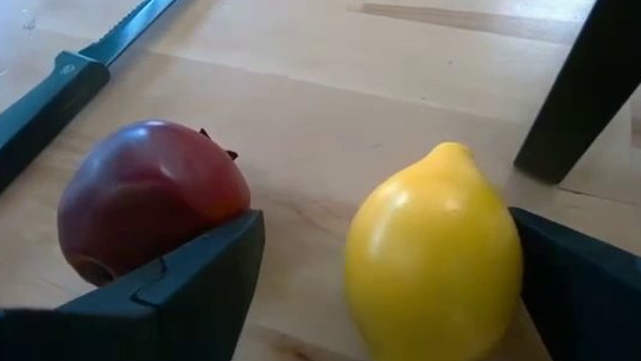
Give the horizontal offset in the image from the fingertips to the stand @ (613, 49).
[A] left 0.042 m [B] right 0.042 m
B
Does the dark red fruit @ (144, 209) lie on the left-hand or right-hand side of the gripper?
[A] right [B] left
B
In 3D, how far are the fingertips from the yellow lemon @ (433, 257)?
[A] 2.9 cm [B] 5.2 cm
A
